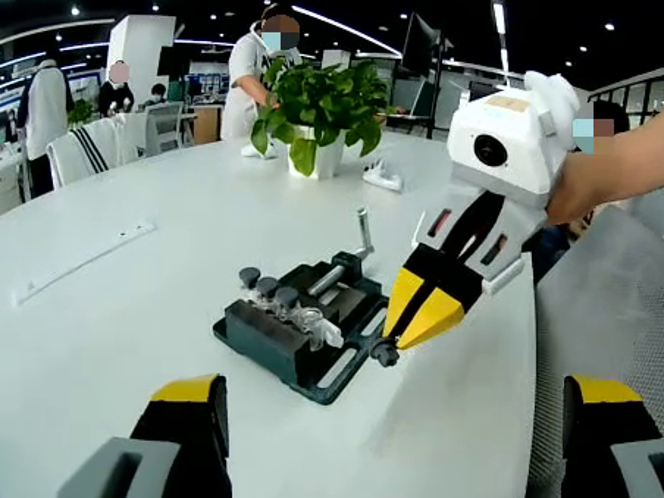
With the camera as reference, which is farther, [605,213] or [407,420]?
[605,213]

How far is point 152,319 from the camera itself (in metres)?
0.28

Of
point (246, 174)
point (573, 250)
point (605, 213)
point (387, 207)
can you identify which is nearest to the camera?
point (605, 213)

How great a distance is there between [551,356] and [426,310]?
0.21 metres

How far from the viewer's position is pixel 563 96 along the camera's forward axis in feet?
0.42

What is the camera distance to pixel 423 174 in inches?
35.32

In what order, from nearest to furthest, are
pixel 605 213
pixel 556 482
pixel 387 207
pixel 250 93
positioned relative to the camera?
pixel 556 482 → pixel 605 213 → pixel 387 207 → pixel 250 93

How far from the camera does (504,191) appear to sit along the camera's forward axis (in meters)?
0.18

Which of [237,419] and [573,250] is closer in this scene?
[237,419]

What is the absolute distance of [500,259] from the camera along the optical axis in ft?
0.56

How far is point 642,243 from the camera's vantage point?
0.20 meters

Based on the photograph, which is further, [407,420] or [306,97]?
[306,97]

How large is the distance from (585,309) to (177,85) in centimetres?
430.7

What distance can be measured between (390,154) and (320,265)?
2.809 feet

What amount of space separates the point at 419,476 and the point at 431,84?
1971 millimetres

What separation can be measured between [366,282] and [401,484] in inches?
8.26

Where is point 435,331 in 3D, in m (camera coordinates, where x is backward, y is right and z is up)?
(-0.179, 0.063, -0.051)

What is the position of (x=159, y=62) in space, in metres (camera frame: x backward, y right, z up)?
(-2.961, -2.326, 2.296)

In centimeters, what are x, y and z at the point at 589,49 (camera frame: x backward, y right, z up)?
(-267.5, 369.9, 311.1)

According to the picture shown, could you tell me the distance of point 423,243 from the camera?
8.13 inches

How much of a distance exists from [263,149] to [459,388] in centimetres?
64.2

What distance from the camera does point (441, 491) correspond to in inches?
5.87

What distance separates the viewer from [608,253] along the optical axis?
0.25 metres
